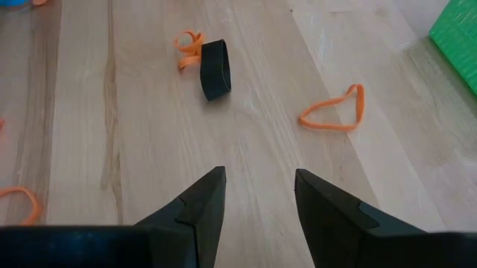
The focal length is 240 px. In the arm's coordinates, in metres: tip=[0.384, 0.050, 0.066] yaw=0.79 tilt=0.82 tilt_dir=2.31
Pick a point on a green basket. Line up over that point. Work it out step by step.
Green basket: at (452, 33)
Going straight down, the gripper lands at: (249, 206)
Offset right in the picture ~ 0.214 m
Offset up in the picture ~ 0.175 m
Picture right, in the arm's axes = (cos(yaw), sin(yaw)) = (cos(0.79), sin(0.79)) = (0.704, 0.710)
Picture up, in the arm's axes = (-sin(yaw), cos(yaw)) = (-0.710, 0.704)
Move = offset right * picture right + offset up * picture up = 0.214 * (0.704, 0.710) + 0.175 * (-0.710, 0.704) = (0.026, 0.275) m
Target = tip + move = (0.384, 0.050) + (0.026, 0.275) = (0.410, 0.325) m
Distance to move = sqrt(0.026**2 + 0.275**2) = 0.276 m
Lined up already (within 0.02 m)? 0.276 >= 0.02, so no
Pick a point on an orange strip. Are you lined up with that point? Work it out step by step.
Orange strip: at (317, 126)
Going straight down, the gripper lands at: (249, 206)
Offset right in the picture ~ 0.059 m
Offset up in the picture ~ 0.068 m
Picture right, in the arm's axes = (cos(yaw), sin(yaw)) = (cos(0.79), sin(0.79)) = (0.704, 0.710)
Picture up, in the arm's axes = (-sin(yaw), cos(yaw)) = (-0.710, 0.704)
Move = offset right * picture right + offset up * picture up = 0.059 * (0.704, 0.710) + 0.068 * (-0.710, 0.704) = (-0.007, 0.090) m
Target = tip + move = (0.384, 0.050) + (-0.007, 0.090) = (0.377, 0.140) m
Distance to move = sqrt((-0.007)**2 + 0.090**2) = 0.090 m
Lined up (within 0.02 m)? 0.090 >= 0.02, so no
